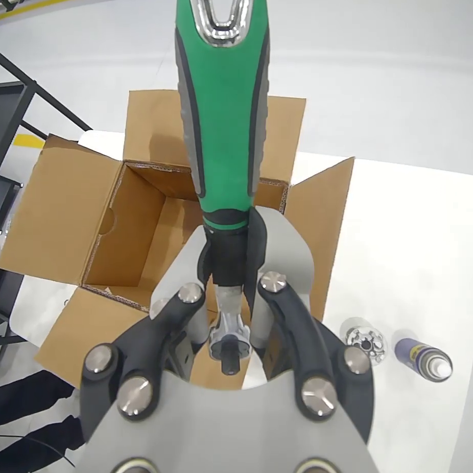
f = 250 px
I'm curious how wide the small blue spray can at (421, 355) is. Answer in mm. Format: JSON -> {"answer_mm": 44}
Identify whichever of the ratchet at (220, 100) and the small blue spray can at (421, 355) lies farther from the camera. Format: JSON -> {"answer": "small blue spray can"}
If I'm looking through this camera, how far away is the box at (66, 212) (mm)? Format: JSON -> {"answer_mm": 397}
